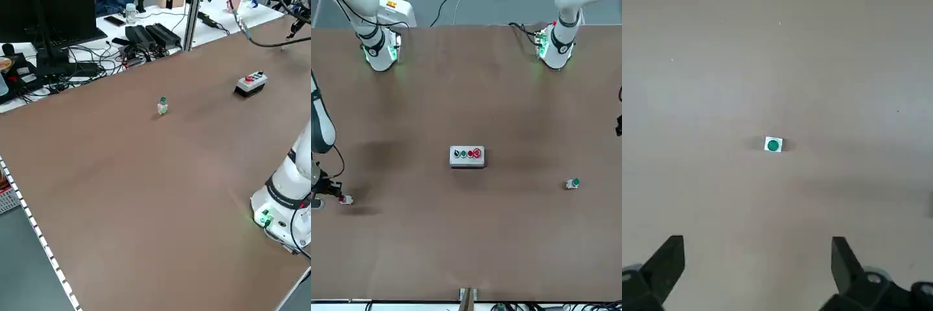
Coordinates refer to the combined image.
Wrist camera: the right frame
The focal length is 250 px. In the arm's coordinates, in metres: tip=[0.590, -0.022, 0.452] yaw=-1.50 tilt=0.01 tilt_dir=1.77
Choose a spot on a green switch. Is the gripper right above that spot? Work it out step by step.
Green switch: pixel (773, 144)
Where the gripper would land: (774, 156)
Error right in the image ~ -0.002 m
Error up in the image ~ 0.033 m
Image right, in the arm's axes = (cos(yaw), sin(yaw)) = (cos(-1.50), sin(-1.50)) = (0.071, -0.997)
Image up, in the arm's axes = (-sin(yaw), cos(yaw)) = (0.997, 0.071)
Move = error right * image right + error up * image up = -0.002 * (0.071, -0.997) + 0.033 * (0.997, 0.071) = (0.033, 0.004) m
New position = tip + move = (0.590, -0.022) + (0.033, 0.004) = (0.623, -0.018) m
Distance to move = sqrt(0.033**2 + 0.004**2) = 0.033 m
Lined up (within 0.02 m)? 0.033 >= 0.02, so no
